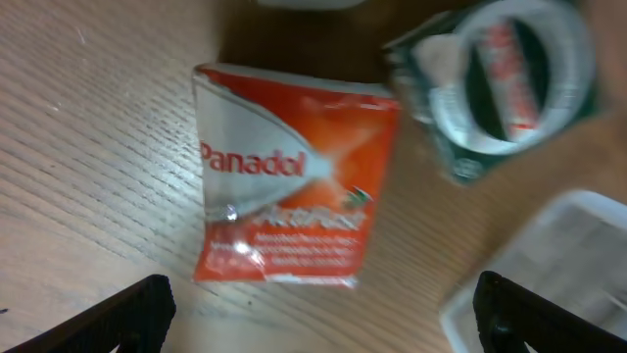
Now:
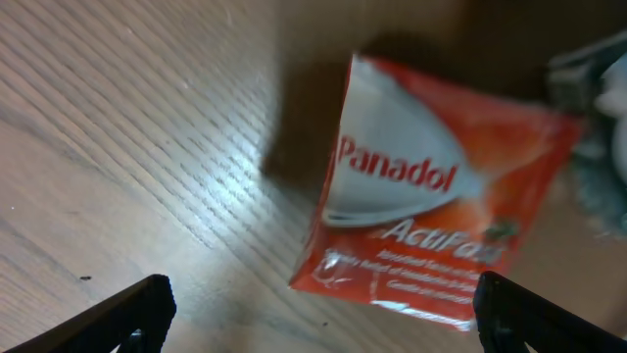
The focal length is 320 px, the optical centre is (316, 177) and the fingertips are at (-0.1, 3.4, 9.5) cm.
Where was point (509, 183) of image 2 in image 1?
[353, 160]
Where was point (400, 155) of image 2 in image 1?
[250, 152]
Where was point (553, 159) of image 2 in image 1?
[387, 133]
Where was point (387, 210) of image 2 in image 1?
[254, 200]
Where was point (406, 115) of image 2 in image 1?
[247, 116]
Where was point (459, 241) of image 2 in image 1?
[323, 215]
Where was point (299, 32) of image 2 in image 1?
[155, 43]
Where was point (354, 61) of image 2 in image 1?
[194, 75]
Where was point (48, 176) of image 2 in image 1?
out of view
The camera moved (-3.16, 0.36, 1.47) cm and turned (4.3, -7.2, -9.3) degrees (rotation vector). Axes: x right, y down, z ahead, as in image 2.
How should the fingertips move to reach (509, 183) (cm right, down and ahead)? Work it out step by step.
Same point in image 1: (353, 160)
Lens distortion: small
Without the rotation = (353, 160) rotated by (-4.3, 7.2, 9.3) degrees = (395, 193)
Shift in x = 395 - 509 = -114 px
Pixels from centre = 395 - 316 = 79 px
Depth = (focal length * move right - pixels from centre * move ahead) / shift = (320 * (-3.16) - 79 * 1.47) / (-114) = (-1011.2 - 116.13) / (-114) = -1127.33 / (-114) = 9.9 cm
Right of the camera = (x - centre x) * depth / focal length = (509 - 316) * 9.9 / 320 = 6.0 cm
Down from the camera = (y - centre y) * depth / focal length = (183 - 177) * 9.9 / 320 = 0.2 cm
Offset = (right, down, depth) - fingertips = (6.0, 0.2, 9.9) - (-0.1, 3.4, 9.5) = (6.1, -3.2, 0.4) cm
If I closed now, would that point be between the fingertips? no
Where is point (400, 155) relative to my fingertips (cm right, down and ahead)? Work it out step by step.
Same point in image 1: (250, 152)
Lens distortion: small
Without the rotation = (250, 152) rotated by (-4.3, 7.2, 9.3) degrees = (294, 169)
Shift in x = 294 - 400 = -106 px
Pixels from centre = 294 - 316 = -22 px
Depth = (focal length * move right - pixels from centre * move ahead) / shift = (320 * (-3.16) - (-22) * 1.47) / (-106) = (-1011.2 - (-32.34)) / (-106) = -978.86 / (-106) = 9.2 cm
Right of the camera = (x - centre x) * depth / focal length = (400 - 316) * 9.2 / 320 = 2.4 cm
Down from the camera = (y - centre y) * depth / focal length = (155 - 177) * 9.2 / 320 = -0.6 cm
Offset = (right, down, depth) - fingertips = (2.4, -0.6, 9.2) - (-0.1, 3.4, 9.5) = (2.5, -4.0, -0.3) cm
If I closed now, would that point be between the fingertips? no
